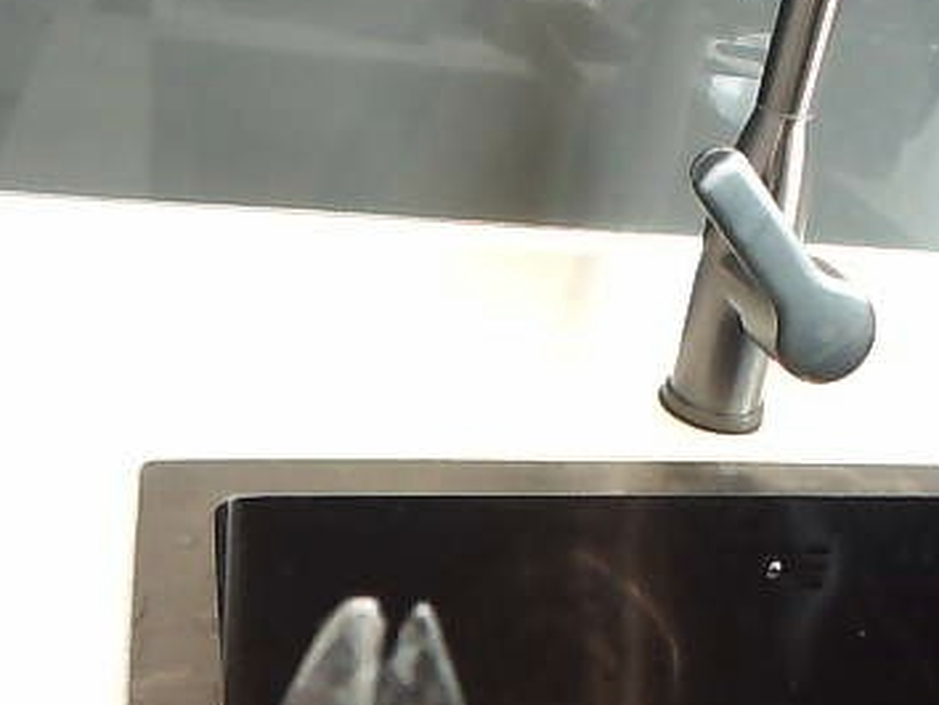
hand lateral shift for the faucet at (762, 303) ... 4.2 inches to the right
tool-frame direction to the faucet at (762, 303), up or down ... down
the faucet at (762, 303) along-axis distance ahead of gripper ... 12.6 inches
